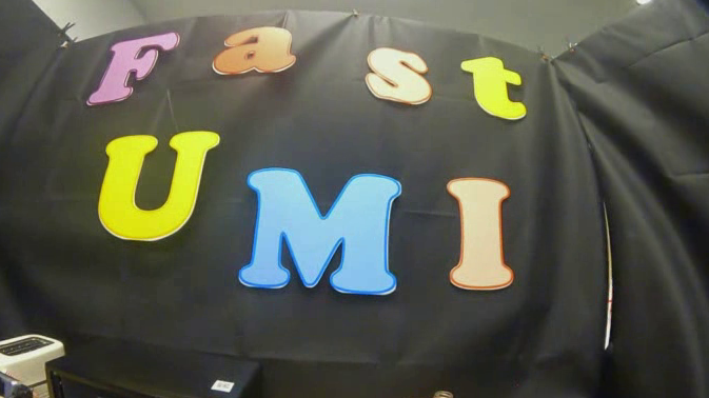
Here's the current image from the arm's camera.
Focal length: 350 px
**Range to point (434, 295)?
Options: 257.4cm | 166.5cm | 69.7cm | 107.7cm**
69.7cm

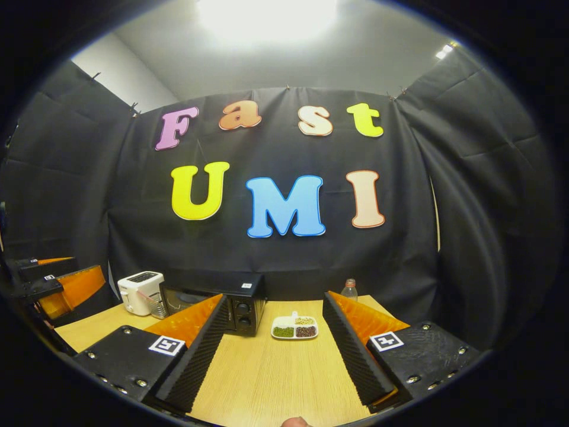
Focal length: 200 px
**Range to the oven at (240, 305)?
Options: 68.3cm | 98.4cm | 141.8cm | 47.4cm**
47.4cm

